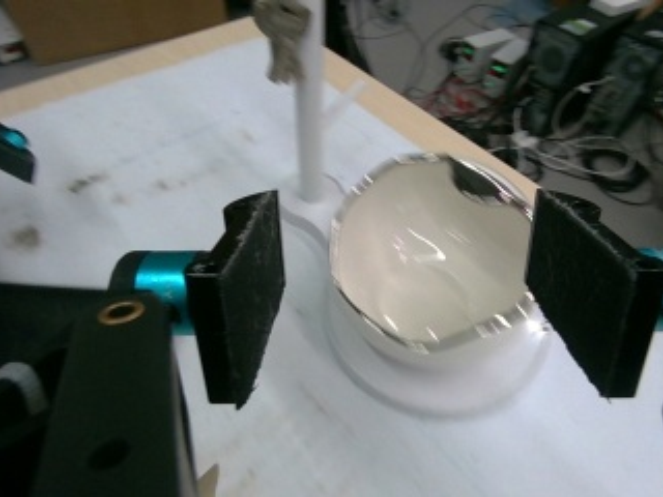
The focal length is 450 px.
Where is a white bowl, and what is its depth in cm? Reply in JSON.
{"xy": [429, 226], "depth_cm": 32.4}
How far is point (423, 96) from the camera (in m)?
1.79
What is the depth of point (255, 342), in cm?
8.9
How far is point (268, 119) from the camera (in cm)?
47.8
